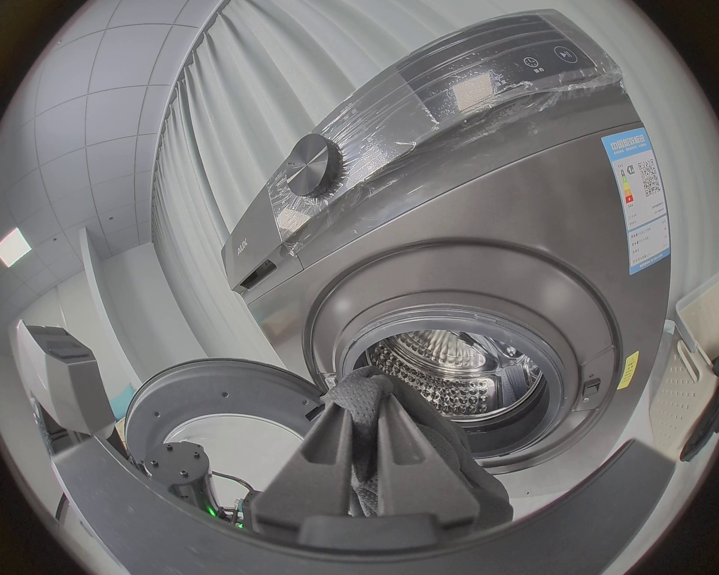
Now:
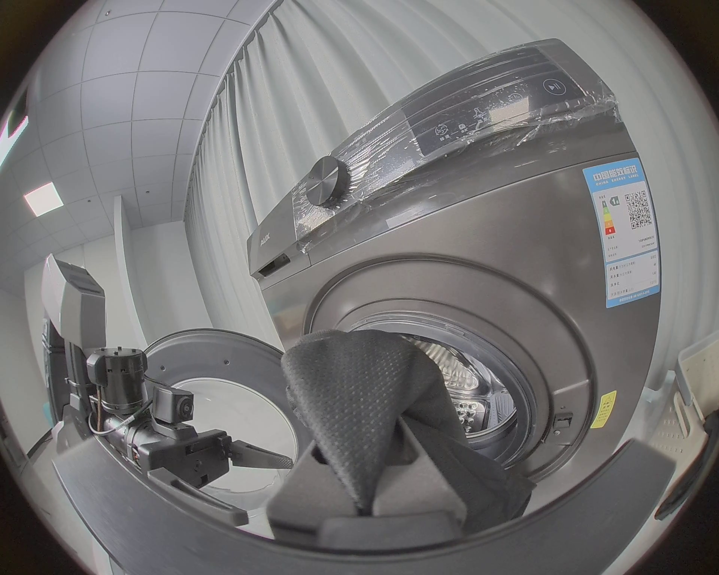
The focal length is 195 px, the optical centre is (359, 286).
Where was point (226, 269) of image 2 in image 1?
[204, 286]
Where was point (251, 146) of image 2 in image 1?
[212, 152]
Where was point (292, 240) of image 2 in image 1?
[275, 242]
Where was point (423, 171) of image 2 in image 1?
[437, 141]
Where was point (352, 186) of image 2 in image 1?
[346, 168]
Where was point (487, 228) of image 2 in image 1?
[515, 202]
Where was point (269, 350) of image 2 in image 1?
[269, 371]
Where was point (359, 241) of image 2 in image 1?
[362, 232]
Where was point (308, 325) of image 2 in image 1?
[308, 337]
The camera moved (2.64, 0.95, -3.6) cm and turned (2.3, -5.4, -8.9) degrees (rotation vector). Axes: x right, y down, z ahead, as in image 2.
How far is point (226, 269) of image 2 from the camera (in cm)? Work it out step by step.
Same point in image 1: (204, 286)
Lens distortion: too large to triangulate
Estimated depth ≈ 166.0 cm
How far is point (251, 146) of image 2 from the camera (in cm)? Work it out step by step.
Same point in image 1: (212, 152)
Lens distortion: too large to triangulate
Estimated depth ≈ 94.9 cm
